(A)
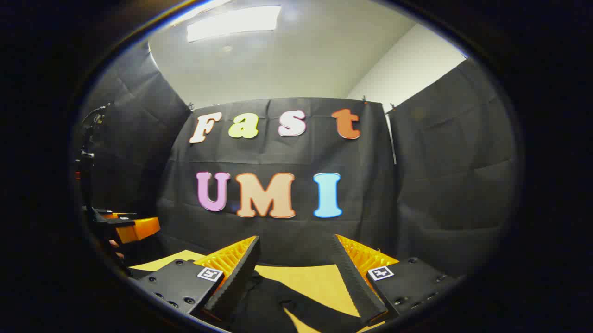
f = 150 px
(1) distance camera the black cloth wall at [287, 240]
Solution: Close to 78.5 centimeters.
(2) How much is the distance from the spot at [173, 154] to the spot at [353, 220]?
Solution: Around 127.7 centimeters, point to point.
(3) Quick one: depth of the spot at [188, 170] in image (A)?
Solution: Estimated at 83.7 centimeters.
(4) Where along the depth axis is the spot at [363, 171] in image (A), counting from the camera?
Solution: Close to 81.7 centimeters.
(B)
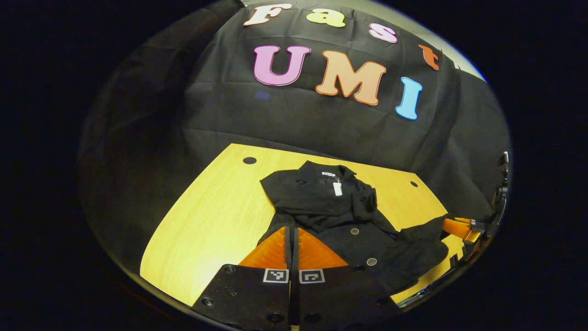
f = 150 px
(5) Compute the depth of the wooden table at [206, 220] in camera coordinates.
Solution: Estimated at 25.9 centimeters.
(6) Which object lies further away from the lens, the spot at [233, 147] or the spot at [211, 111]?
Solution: I think the spot at [211, 111].
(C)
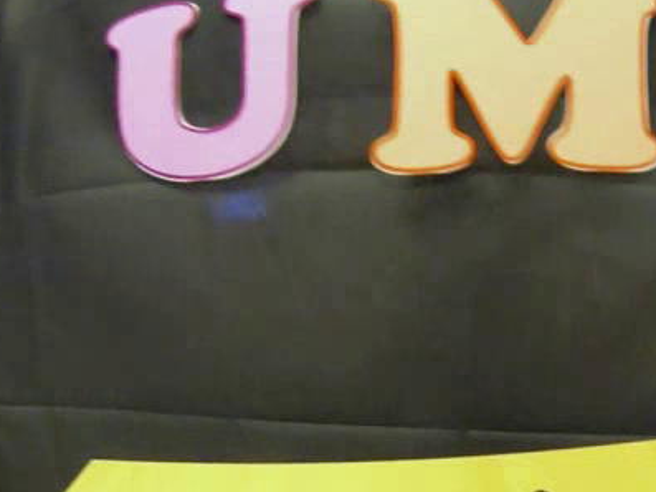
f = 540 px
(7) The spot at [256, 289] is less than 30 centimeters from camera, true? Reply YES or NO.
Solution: NO
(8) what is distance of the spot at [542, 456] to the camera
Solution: The depth is 46.2 centimeters.
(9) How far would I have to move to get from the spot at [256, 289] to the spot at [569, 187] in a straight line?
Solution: About 38.3 centimeters apart.
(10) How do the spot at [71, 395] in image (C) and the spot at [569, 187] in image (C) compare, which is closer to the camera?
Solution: The spot at [569, 187] in image (C), it seems.
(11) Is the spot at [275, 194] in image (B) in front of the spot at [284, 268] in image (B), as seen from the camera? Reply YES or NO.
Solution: NO
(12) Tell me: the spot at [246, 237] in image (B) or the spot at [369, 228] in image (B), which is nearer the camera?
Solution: Going with the spot at [246, 237] in image (B).
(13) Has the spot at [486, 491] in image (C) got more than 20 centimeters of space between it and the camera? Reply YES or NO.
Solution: YES
